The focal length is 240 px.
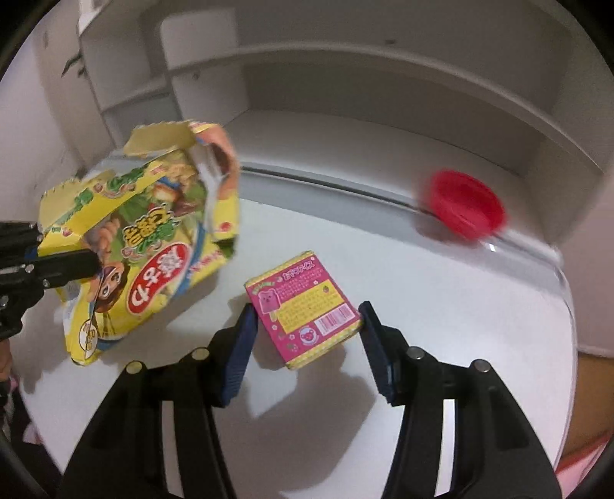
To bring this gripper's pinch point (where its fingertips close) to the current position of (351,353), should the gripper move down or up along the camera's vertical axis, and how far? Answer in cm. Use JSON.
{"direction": "down", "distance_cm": 2.4}

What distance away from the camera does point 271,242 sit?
178 mm

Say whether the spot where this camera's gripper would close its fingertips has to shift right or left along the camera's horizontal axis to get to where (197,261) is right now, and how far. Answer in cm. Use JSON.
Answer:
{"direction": "left", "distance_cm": 6.5}

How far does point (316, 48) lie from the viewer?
131mm

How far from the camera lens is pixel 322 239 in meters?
0.178

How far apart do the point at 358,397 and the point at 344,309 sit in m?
0.058

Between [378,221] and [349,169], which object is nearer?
[378,221]

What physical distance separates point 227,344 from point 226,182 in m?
0.088

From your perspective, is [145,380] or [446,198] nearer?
[145,380]

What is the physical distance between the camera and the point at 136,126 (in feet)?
0.944

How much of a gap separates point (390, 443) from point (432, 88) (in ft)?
1.200

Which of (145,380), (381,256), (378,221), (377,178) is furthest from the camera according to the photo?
(377,178)

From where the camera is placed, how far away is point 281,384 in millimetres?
119

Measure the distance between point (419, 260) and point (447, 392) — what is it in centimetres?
11.9

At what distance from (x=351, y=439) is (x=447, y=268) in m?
0.138

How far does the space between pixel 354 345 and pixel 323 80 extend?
0.332m

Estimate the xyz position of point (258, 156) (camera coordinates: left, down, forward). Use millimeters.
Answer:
(58, -106, 246)

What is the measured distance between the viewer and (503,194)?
0.211m

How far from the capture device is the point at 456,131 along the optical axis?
0.252 meters

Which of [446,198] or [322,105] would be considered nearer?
[446,198]

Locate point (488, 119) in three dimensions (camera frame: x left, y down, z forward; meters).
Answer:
(-0.244, -0.180, 0.212)

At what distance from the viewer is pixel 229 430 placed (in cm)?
10.1

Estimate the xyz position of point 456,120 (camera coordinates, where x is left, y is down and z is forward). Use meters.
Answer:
(-0.202, -0.180, 0.240)

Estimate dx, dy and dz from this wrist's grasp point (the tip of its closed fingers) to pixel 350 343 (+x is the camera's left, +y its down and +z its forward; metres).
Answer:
(-0.024, 0.019, 0.003)

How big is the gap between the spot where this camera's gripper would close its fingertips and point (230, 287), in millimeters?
63

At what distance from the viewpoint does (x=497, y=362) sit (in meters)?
0.112

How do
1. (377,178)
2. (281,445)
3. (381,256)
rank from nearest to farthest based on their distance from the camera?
(281,445)
(381,256)
(377,178)
